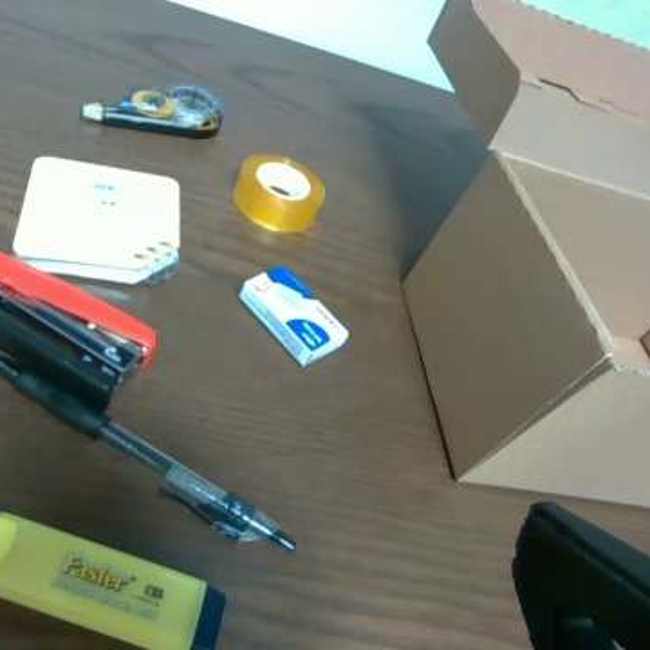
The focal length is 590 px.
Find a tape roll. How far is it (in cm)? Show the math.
Position in the image: (280, 192)
Endpoints: (239, 180), (320, 207)
Size in pixels = sqrt((320 - 239)^2 + (207 - 180)^2) = 85 px
Actual size: about 5.2 cm
Distance from the camera = focal length * actual size / size in pixels = 590 * 5.2 / 85 = 36.1 cm
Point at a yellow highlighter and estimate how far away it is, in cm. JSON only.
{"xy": [103, 589], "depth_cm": 19.1}
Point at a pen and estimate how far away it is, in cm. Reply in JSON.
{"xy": [215, 504], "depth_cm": 22.8}
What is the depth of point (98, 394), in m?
0.23
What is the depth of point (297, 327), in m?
0.29
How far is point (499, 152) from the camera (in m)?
0.29
